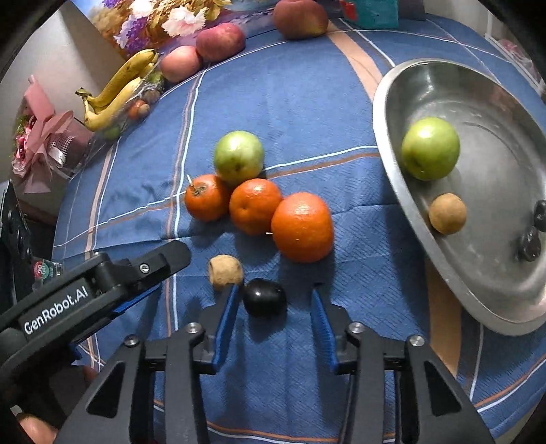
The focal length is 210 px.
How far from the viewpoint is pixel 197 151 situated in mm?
199

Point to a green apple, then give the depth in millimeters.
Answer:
[238,157], 134 millimeters

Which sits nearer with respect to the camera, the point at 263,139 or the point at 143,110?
the point at 263,139

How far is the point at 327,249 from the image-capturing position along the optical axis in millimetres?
120

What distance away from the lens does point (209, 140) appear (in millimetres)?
196

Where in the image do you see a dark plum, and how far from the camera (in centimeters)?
(264, 297), 12.7 centimeters

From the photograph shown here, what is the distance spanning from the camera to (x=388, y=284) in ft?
0.386

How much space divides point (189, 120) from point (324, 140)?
17.3 cm

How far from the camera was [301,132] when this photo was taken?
160 millimetres

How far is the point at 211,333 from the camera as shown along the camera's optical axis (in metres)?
0.076

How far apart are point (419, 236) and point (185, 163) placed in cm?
21.7

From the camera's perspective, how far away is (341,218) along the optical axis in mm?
137

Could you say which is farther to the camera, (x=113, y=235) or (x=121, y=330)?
(x=113, y=235)

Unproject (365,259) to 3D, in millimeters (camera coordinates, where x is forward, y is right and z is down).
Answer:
(126, 61, 16)

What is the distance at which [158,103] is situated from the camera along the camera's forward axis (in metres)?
0.270

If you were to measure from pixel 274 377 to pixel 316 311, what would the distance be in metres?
0.072

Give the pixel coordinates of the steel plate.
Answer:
[478, 273]

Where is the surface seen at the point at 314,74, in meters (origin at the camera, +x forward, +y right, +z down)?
(0.167, 0.044, -0.165)

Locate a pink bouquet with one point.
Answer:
[44, 136]

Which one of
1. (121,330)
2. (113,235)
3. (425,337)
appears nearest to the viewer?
(425,337)

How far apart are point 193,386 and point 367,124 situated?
195mm

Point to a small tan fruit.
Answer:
(225, 271)
